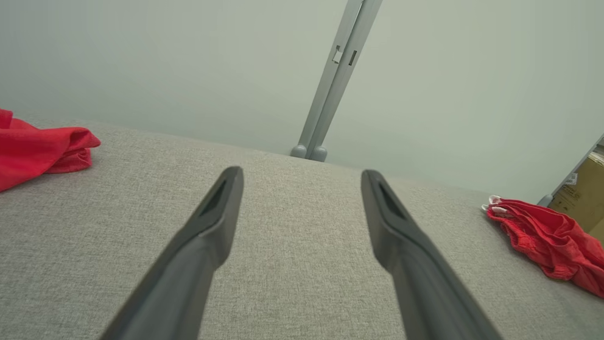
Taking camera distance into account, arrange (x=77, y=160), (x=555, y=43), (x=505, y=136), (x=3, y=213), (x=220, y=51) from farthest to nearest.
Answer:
(x=505, y=136)
(x=555, y=43)
(x=220, y=51)
(x=77, y=160)
(x=3, y=213)

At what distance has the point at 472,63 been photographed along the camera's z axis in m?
0.701

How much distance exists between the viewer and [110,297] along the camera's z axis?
0.183 metres

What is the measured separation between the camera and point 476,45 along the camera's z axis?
0.674 metres

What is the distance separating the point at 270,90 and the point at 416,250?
22.98 inches

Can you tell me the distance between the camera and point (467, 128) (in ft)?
2.677

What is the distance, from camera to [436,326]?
64mm

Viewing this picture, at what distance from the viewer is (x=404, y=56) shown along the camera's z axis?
0.665 meters

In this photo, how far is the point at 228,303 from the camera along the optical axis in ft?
0.689

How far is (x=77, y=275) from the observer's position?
186 millimetres

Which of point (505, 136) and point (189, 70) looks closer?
point (189, 70)

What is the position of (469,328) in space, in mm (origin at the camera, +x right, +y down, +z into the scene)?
(35, 33, 62)

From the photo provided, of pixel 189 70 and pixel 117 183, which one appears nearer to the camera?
pixel 117 183

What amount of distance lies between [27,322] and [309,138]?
0.618 m

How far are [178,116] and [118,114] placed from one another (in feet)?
0.354

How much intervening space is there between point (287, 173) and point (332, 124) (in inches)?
15.45

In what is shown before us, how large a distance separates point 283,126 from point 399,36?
0.318m

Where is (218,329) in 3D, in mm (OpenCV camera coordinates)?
(-54, 105, 193)

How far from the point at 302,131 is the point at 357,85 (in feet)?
0.545

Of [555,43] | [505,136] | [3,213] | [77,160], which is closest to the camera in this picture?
[3,213]

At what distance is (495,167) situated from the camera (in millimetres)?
914

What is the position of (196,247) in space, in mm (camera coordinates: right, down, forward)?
(-28, 20, 78)

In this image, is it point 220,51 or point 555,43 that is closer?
point 220,51
